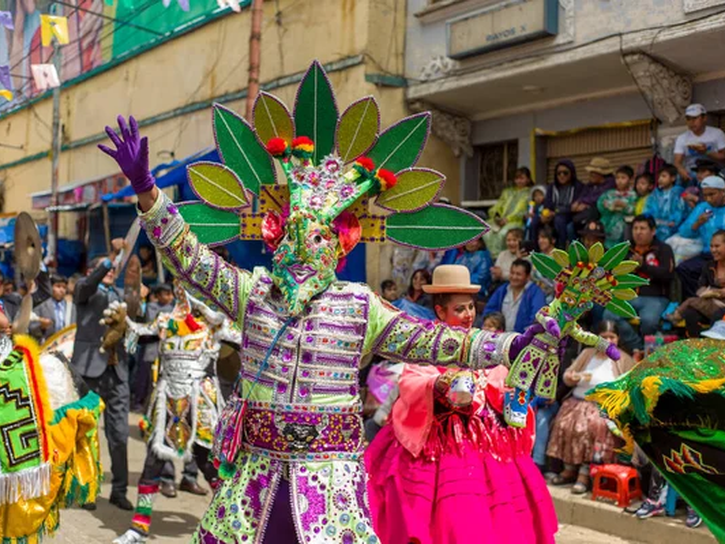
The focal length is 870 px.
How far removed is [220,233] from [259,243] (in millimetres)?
7087

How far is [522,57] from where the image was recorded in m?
9.90

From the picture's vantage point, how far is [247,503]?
10.5ft

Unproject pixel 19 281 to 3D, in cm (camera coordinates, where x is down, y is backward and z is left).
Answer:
(7, -669, 264)

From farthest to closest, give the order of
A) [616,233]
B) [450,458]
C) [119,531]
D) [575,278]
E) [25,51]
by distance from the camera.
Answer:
1. [25,51]
2. [616,233]
3. [119,531]
4. [450,458]
5. [575,278]

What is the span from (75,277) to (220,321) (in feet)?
24.5

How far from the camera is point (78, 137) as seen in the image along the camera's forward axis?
19197 millimetres

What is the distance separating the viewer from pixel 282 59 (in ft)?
42.3

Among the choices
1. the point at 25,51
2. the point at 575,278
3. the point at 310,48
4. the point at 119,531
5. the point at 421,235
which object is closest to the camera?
the point at 575,278

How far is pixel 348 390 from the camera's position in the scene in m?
3.41

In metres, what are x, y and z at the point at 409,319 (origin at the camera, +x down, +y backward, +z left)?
(0.19, -3.51, -0.19)

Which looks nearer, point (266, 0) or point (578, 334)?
point (578, 334)

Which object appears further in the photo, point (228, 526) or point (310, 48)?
point (310, 48)

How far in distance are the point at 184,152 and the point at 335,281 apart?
1211 cm

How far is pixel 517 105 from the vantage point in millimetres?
11278

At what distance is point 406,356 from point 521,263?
16.4ft

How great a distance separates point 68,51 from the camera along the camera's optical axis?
1995 cm

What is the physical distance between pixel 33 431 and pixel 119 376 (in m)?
2.71

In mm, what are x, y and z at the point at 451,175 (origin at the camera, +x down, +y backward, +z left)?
(-1344, -12076, -1241)

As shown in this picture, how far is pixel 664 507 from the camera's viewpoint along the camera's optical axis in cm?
647

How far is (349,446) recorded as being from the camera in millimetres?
3375

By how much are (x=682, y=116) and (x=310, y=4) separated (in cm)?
562
